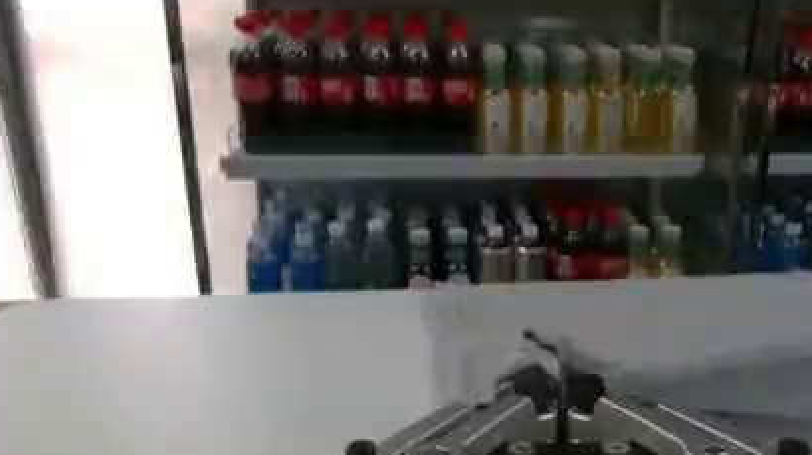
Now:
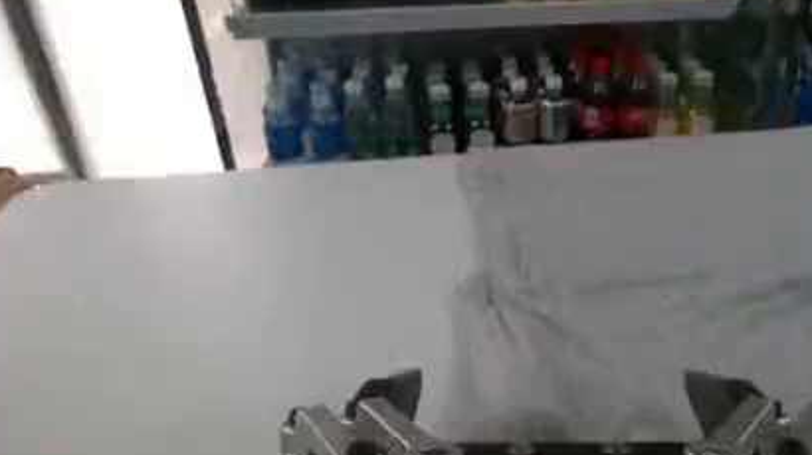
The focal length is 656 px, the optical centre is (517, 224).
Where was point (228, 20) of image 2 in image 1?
[223, 161]
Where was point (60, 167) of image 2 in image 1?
[32, 293]
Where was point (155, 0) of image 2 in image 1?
[155, 141]
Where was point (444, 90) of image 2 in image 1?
[424, 233]
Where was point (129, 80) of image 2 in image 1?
[118, 213]
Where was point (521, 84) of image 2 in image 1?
[499, 231]
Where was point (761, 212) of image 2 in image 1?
[708, 349]
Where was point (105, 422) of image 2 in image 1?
out of view
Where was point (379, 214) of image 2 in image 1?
[347, 340]
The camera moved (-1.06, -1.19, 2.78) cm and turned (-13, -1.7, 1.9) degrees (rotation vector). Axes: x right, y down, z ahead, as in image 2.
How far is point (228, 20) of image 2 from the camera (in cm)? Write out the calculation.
Same point in image 1: (223, 161)
Lens distortion: small
Without the rotation = (223, 161) rotated by (13, 1.7, -1.9) degrees = (228, 17)
Shift in y = 17 - 20 = -3 px, too small to triangulate
Depth ≈ 107.9 cm
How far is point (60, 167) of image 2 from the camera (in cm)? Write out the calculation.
Same point in image 1: (32, 293)
Lens distortion: small
Without the rotation = (32, 293) rotated by (13, 1.7, -1.9) degrees = (62, 159)
Shift in y = 159 - 167 = -8 px, too small to triangulate
Depth ≈ 182.7 cm
